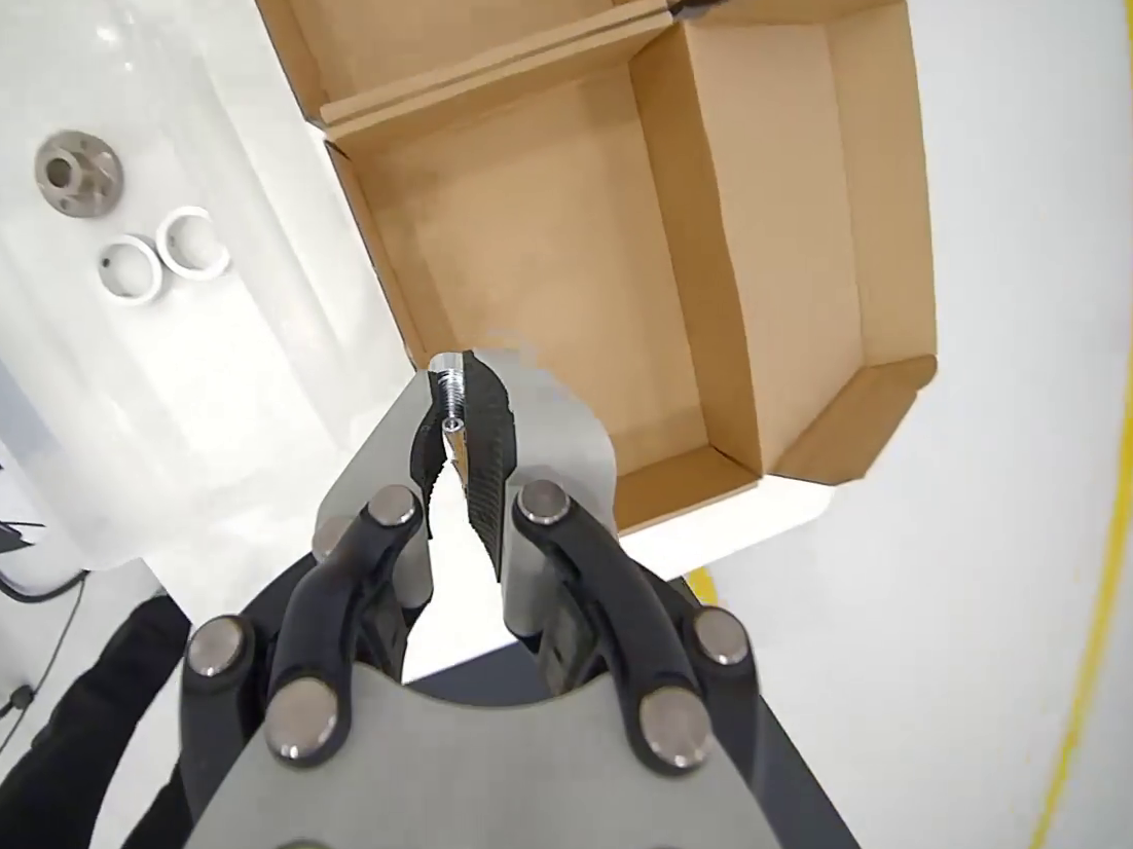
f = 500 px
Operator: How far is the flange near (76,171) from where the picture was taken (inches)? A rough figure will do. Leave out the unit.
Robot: 12
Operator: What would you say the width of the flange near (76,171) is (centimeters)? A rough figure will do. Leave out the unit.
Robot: 5
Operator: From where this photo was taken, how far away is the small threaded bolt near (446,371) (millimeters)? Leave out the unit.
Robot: 129
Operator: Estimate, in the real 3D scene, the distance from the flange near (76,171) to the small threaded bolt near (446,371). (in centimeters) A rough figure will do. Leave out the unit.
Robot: 33
